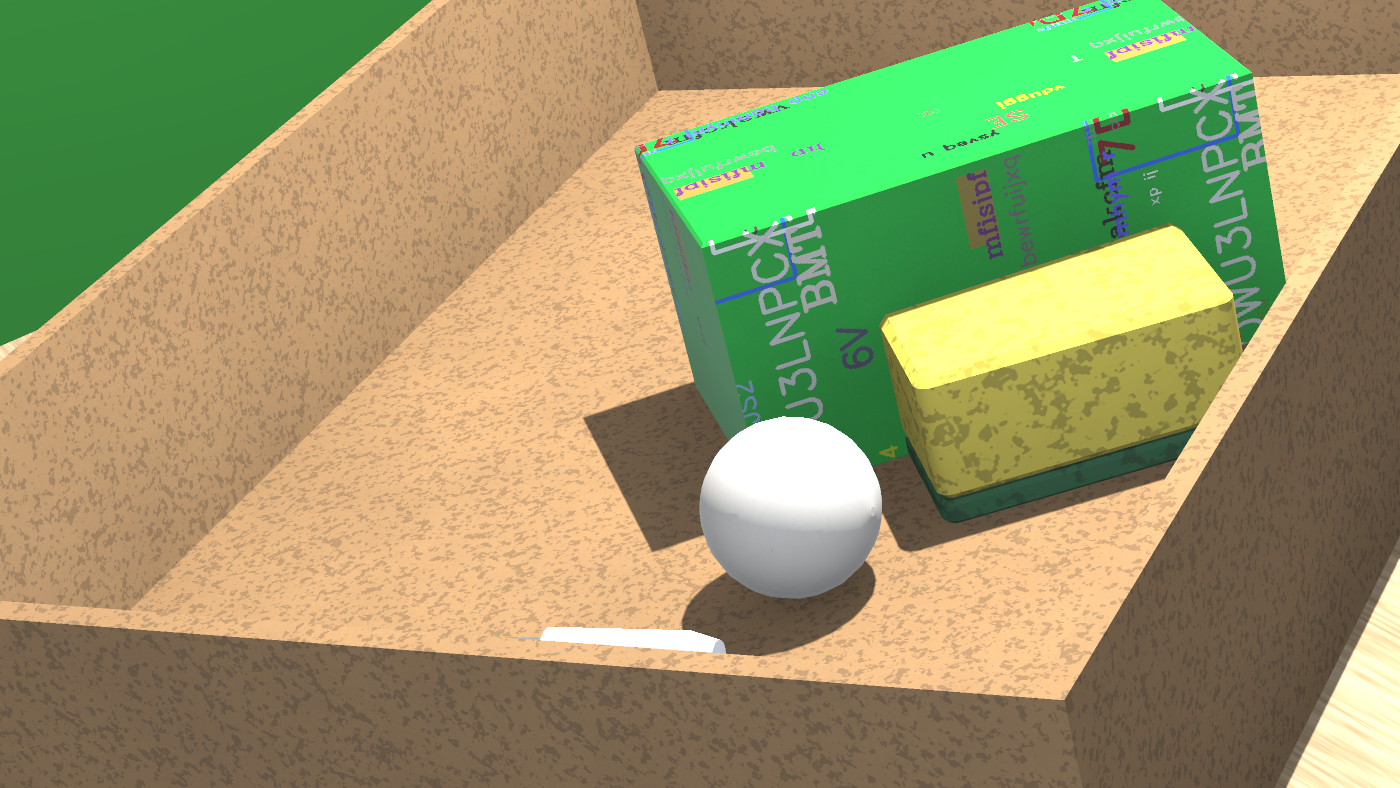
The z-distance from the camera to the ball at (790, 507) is sixty-nine centimetres.
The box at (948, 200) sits seventy-three centimetres from the camera.
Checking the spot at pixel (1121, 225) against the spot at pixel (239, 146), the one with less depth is the spot at pixel (1121, 225).
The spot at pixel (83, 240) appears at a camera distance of one hundred thirty-two centimetres.
